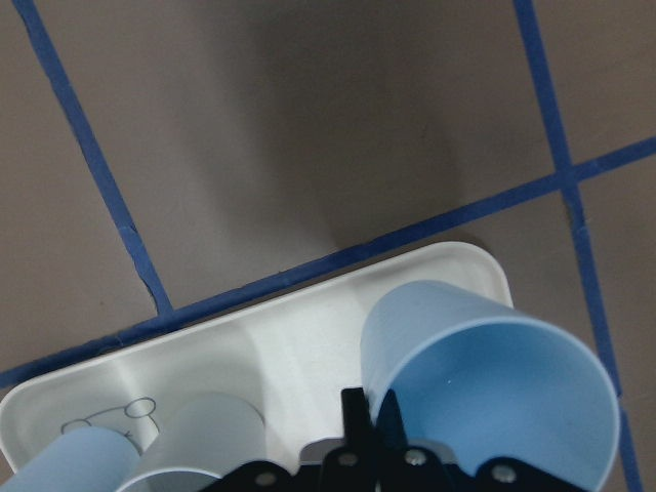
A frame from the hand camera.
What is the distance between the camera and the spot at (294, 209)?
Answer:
~27.7 centimeters.
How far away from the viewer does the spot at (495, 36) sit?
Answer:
~26.4 centimeters.
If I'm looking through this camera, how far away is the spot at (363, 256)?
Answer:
~28.6 centimeters.
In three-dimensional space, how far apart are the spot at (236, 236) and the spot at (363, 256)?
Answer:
~7.6 centimeters.
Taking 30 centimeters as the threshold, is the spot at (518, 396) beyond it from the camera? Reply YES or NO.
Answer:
NO.
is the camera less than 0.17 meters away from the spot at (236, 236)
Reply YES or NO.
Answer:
NO.
